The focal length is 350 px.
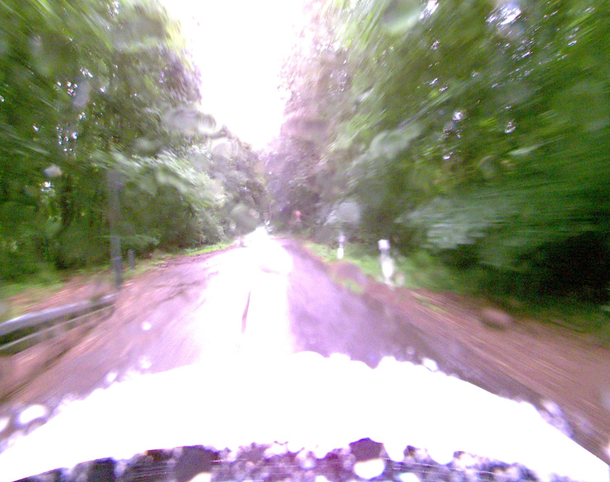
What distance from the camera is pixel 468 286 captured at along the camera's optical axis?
26.4 feet

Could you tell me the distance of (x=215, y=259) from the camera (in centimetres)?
1880

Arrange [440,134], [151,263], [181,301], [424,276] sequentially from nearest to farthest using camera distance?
[181,301] → [424,276] → [440,134] → [151,263]

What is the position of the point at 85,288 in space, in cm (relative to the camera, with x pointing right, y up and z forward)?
(-631, -133, 975)

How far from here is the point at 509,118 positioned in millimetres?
6355

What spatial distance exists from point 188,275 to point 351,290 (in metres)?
6.47

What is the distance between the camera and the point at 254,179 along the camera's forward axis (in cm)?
6565

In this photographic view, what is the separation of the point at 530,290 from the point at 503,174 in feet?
8.32

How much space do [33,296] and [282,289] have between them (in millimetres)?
6128

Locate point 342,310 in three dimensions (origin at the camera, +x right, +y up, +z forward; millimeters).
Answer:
(669, -1252, 6607)

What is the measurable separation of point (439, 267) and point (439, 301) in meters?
4.18

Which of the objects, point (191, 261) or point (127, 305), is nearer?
point (127, 305)

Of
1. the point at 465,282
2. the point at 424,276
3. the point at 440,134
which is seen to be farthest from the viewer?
the point at 440,134

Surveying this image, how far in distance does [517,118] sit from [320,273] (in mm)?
6888

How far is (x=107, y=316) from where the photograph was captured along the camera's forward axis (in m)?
6.27

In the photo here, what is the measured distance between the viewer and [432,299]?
727 centimetres

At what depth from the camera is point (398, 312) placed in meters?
6.44

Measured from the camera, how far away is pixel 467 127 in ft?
22.8

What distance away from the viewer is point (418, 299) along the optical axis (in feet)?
23.6

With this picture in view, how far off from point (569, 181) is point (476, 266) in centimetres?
563

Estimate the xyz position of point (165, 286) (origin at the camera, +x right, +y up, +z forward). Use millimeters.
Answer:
(-3882, -1253, 9572)

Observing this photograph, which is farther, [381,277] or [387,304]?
[381,277]

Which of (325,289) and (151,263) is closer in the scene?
(325,289)
